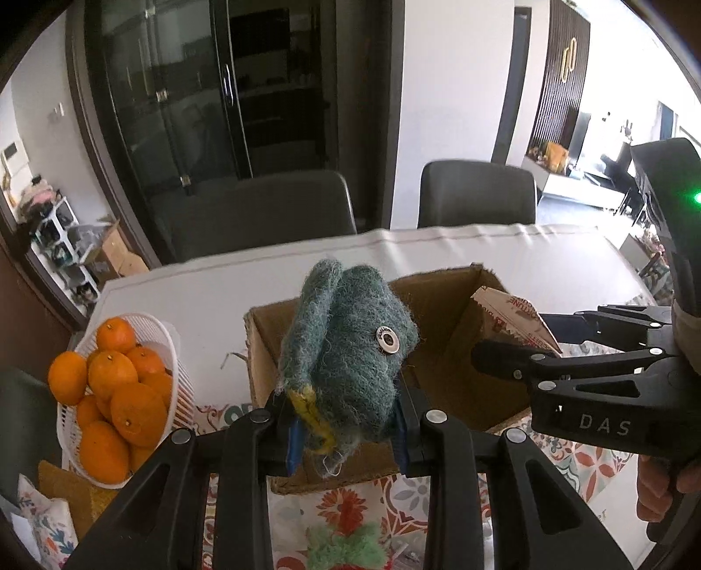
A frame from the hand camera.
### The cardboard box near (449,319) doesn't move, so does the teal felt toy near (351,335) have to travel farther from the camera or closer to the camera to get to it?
Farther

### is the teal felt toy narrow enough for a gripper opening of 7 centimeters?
Yes

